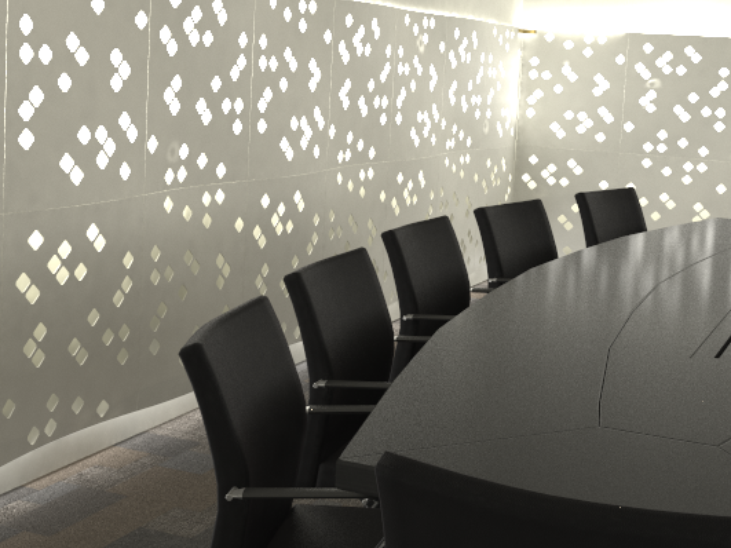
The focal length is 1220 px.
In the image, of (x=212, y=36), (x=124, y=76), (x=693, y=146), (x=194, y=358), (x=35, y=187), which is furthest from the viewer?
(x=693, y=146)

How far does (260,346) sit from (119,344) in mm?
1548

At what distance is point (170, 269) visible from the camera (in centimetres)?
389

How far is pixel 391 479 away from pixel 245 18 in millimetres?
2860

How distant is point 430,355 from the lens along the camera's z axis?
2262 mm

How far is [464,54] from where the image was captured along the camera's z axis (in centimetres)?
588

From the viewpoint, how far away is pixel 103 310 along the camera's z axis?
350 cm

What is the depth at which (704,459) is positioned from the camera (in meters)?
1.73

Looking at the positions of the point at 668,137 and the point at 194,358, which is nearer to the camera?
the point at 194,358

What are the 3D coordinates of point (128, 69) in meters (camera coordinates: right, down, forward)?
(-0.69, -0.60, 3.56)

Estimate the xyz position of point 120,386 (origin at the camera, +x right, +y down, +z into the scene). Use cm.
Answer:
(-71, 33, 364)

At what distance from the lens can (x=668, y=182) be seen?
6502mm

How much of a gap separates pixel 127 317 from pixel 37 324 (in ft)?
1.30

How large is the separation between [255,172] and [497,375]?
2.18 m

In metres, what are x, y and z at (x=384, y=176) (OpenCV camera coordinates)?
(0.08, -0.42, 5.20)

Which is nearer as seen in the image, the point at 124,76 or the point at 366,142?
the point at 124,76

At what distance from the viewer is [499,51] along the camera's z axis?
6.40m

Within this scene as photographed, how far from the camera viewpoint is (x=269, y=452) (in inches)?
82.3

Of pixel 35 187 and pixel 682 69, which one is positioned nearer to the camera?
pixel 35 187

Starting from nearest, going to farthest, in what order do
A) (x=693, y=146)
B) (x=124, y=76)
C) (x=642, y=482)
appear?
(x=642, y=482) < (x=124, y=76) < (x=693, y=146)

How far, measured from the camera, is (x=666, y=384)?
7.00 feet

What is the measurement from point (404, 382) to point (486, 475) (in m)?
0.46

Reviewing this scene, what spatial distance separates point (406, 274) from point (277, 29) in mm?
1429
